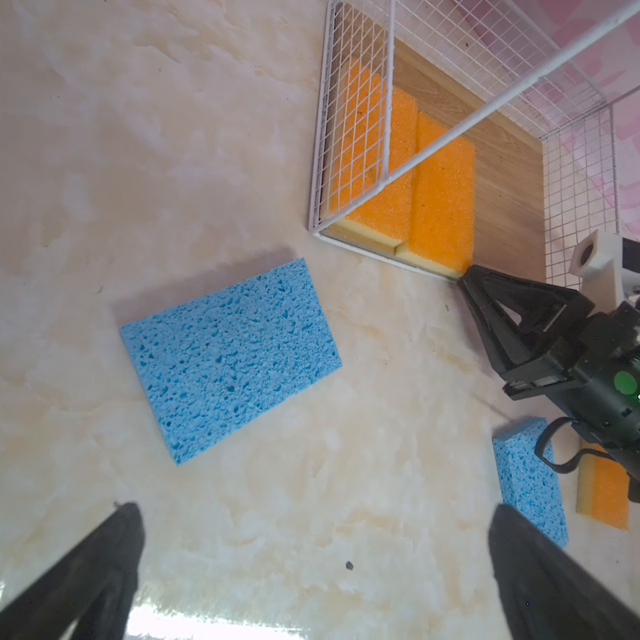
Suppose the blue sponge located at 236,350 stays put and the orange sponge located at 438,247 is blown toward it. Would the orange sponge located at 438,247 drift to the right in the photo?
no
If the blue sponge located at 236,350 is dragged toward the orange sponge located at 438,247, which side of the blue sponge located at 236,350 leads, right or left?
right
